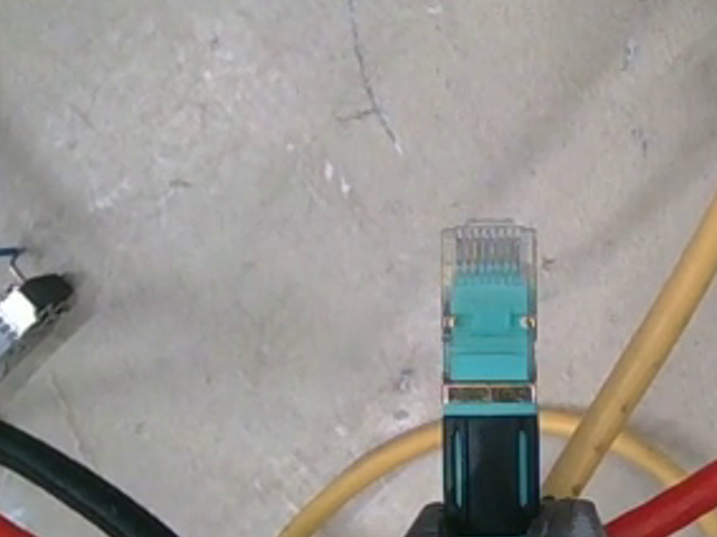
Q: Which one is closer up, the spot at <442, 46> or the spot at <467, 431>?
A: The spot at <467, 431>.
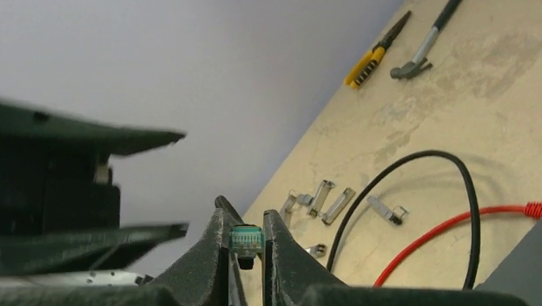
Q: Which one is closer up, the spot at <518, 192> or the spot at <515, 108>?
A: The spot at <518, 192>.
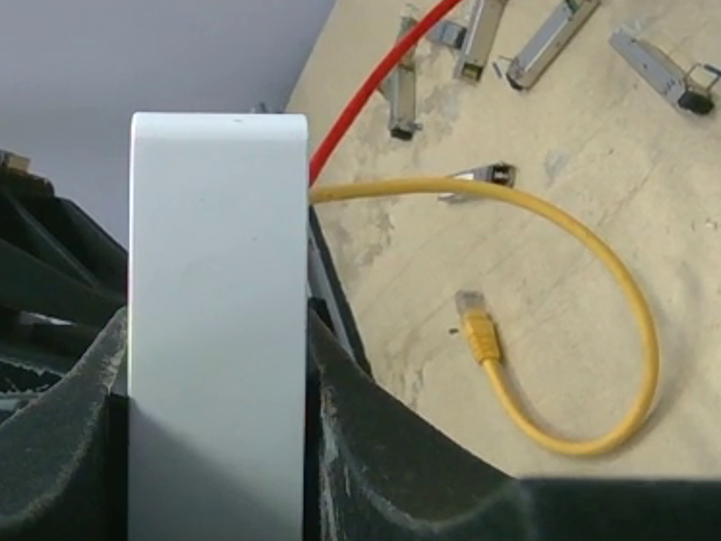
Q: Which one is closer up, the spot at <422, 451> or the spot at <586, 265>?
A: The spot at <422, 451>.
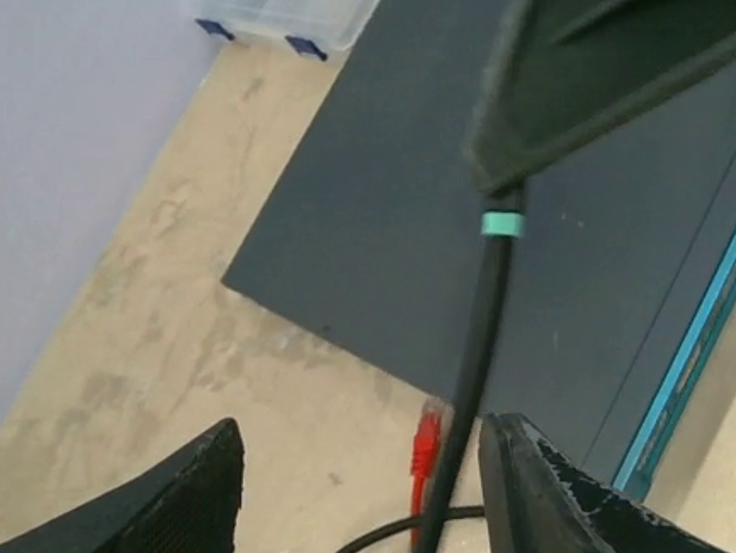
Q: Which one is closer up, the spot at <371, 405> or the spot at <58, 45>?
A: The spot at <371, 405>.
